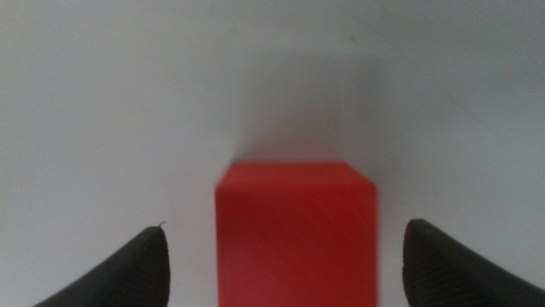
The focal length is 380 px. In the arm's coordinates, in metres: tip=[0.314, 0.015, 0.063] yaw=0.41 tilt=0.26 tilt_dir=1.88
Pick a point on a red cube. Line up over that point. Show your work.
Red cube: at (295, 234)
Spot straight below the gripper: (288, 248)
Error right in the picture: about 0.002 m
Error up in the picture: about 0.005 m
Picture right, in the arm's axes = (cos(yaw), sin(yaw)) = (cos(0.41), sin(0.41)) = (0.917, 0.399)
Picture up, in the arm's axes = (-sin(yaw), cos(yaw)) = (-0.399, 0.917)
Move = error right * picture right + error up * picture up = 0.002 * (0.917, 0.399) + 0.005 * (-0.399, 0.917) = (0.000, 0.005) m
New position = tip + move = (0.314, 0.015) + (0.000, 0.005) = (0.314, 0.020) m
Length of the move = sqrt(0.000^2 + 0.005^2) = 0.005 m
Lined up already (within 0.02 m)? 0.005 < 0.02, so yes
